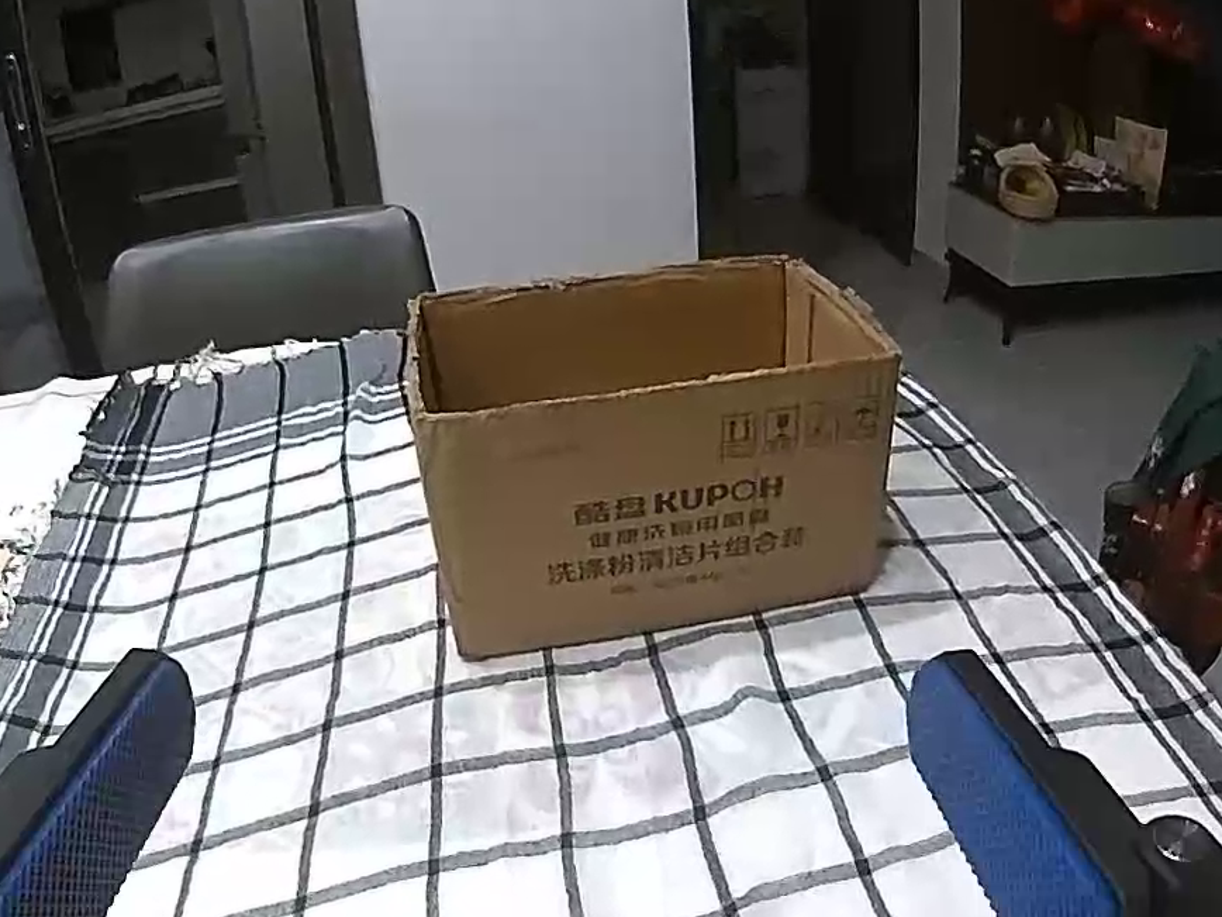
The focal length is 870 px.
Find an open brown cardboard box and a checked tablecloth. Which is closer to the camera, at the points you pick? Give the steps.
Open brown cardboard box: at (651, 469), depth ≈ 40.0 cm
Checked tablecloth: at (562, 861), depth ≈ 33.6 cm
Compare the depths: 33.6 < 40.0
Closer: checked tablecloth
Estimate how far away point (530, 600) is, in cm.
43.2
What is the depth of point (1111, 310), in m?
2.49
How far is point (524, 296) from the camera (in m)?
0.51
